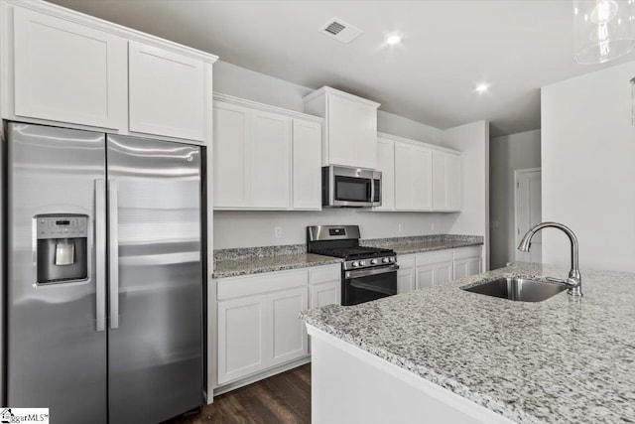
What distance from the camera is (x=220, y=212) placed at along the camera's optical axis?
2.89m

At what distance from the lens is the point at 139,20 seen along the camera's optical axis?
232 centimetres

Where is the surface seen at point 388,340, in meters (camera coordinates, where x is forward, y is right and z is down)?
(0.97, 0.22, 0.39)

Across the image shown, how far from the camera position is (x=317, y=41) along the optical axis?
2.57 meters

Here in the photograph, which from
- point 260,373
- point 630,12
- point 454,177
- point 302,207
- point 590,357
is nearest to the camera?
point 590,357

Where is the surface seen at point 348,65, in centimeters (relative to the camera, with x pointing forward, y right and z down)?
(299, 29, -138)

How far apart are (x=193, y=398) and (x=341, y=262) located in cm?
154

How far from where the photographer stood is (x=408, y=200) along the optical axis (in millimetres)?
4238

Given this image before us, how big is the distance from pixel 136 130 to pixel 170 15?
0.96m

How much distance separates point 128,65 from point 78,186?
79 centimetres

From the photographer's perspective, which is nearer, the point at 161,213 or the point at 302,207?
the point at 161,213

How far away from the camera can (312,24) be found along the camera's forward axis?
2346 millimetres

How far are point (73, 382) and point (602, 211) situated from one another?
438 centimetres

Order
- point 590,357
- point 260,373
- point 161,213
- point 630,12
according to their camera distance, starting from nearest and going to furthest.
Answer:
point 590,357, point 630,12, point 161,213, point 260,373

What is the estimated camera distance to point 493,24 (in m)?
2.37

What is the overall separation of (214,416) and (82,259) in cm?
131

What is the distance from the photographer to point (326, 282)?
284cm

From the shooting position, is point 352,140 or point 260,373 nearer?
point 260,373

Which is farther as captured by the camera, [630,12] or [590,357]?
[630,12]

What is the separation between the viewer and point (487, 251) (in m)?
4.69

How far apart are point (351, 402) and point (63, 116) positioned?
6.50 ft

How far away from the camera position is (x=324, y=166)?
326 cm

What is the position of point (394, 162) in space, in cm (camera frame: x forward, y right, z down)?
(406, 98, -63)
